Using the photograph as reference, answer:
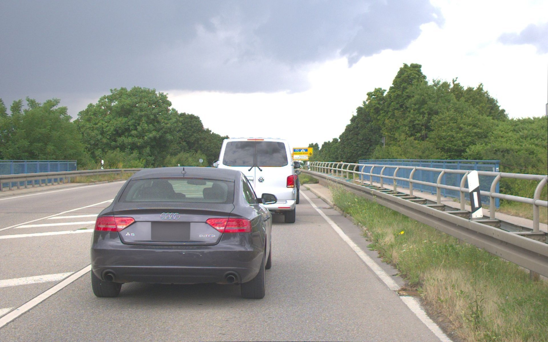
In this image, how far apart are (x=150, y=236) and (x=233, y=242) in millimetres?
816

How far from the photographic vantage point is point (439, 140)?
193 ft

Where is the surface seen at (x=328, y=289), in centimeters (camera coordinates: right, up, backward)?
(66, -141, -1137)

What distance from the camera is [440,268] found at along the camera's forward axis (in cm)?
1138

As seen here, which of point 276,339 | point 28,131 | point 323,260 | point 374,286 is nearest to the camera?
point 276,339

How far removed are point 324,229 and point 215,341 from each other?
1273 centimetres

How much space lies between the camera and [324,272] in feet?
42.5

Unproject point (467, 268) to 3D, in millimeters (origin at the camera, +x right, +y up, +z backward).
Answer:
(2174, -1126, -10913)

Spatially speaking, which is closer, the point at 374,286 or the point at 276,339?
the point at 276,339

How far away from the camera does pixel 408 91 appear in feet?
205

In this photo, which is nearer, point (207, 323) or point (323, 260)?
point (207, 323)

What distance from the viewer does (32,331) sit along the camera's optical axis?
335 inches

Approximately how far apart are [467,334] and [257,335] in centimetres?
179

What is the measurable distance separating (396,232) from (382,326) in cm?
762

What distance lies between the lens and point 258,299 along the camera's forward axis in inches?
396

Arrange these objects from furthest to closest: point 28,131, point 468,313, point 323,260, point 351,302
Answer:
point 28,131 > point 323,260 > point 351,302 > point 468,313

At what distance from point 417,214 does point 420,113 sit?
4381 cm

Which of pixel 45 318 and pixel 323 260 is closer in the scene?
pixel 45 318

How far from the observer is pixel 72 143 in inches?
2186

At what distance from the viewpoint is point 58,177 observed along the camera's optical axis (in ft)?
149

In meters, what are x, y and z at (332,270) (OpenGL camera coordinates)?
(0.82, -1.39, -13.32)

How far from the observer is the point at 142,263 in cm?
949

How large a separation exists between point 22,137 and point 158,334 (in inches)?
1876
